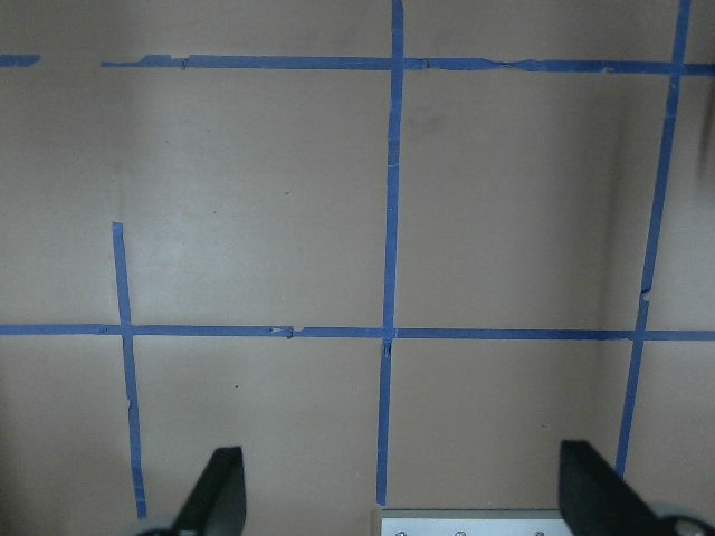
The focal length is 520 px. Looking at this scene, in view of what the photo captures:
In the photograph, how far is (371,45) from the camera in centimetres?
43.4

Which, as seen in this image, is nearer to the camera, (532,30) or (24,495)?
(532,30)

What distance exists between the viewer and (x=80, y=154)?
0.452 metres

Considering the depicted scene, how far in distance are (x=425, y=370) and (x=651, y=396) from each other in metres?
0.225

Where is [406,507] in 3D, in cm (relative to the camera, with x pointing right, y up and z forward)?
(4.7, -24.6, 53.3)

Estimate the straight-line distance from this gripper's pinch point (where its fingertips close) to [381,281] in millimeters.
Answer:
323

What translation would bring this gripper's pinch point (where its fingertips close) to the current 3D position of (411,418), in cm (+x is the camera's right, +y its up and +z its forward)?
(3.9, -9.0, 35.0)

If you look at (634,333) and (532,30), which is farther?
(634,333)

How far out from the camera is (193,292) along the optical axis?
481mm

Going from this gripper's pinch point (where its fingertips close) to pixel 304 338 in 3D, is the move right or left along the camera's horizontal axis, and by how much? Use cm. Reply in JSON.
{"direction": "left", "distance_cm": 6.4}

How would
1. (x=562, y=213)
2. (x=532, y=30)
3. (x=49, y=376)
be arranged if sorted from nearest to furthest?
1. (x=532, y=30)
2. (x=562, y=213)
3. (x=49, y=376)

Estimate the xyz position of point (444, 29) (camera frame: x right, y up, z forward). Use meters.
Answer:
(0.070, 0.198, 0.431)

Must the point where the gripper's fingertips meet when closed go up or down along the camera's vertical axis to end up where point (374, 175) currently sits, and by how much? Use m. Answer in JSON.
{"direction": "up", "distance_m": 0.139}

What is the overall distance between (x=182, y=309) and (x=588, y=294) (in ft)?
1.239

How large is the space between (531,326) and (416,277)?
0.392 feet

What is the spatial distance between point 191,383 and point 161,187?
18.8 cm

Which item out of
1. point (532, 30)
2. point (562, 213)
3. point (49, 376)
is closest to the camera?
point (532, 30)

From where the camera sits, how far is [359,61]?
437mm

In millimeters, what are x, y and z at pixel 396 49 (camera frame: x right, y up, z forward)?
(30, 183, 434)

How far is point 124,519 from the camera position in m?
0.536

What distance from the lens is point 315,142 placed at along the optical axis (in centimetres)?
45.1

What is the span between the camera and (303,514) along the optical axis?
53.5cm

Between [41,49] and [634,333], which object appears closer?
[41,49]

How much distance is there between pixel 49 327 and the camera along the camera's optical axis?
1.599 ft

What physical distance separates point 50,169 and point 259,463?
0.338 m

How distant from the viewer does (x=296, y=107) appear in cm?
44.5

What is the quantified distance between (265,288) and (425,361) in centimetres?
16.6
